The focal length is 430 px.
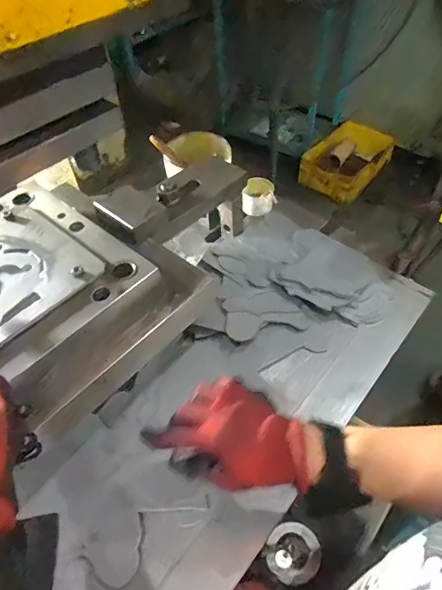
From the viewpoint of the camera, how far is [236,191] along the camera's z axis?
75.5cm

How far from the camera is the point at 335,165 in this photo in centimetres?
225.5

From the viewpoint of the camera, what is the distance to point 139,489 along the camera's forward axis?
532 millimetres

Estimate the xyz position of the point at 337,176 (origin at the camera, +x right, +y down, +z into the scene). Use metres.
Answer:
(0.641, -0.653, 2.300)

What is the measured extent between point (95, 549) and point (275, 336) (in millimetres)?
355

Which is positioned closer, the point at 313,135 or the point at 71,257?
the point at 71,257

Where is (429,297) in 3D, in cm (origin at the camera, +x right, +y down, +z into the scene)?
(35.6, 0.3, 72.0)

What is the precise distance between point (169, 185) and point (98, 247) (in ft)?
0.596

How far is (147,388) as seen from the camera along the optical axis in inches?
23.06

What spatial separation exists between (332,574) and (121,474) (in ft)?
0.908

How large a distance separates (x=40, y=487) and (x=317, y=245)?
0.524m

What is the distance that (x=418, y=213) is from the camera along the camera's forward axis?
6.814ft

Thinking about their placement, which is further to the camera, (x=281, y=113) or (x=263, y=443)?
(x=281, y=113)

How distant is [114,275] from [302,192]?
7.319 ft

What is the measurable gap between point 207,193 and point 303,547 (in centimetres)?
56.2

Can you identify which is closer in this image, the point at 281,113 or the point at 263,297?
the point at 263,297

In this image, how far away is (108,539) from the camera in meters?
0.503

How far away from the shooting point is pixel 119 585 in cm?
48.2

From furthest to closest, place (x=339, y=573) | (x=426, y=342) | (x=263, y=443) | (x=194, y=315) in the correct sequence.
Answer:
1. (x=426, y=342)
2. (x=194, y=315)
3. (x=339, y=573)
4. (x=263, y=443)

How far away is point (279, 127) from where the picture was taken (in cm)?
235.5

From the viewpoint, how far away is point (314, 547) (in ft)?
1.849

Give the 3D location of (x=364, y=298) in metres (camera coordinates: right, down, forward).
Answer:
(0.234, 0.005, 0.691)

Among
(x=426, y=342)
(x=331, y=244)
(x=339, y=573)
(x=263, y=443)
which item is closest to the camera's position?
(x=263, y=443)
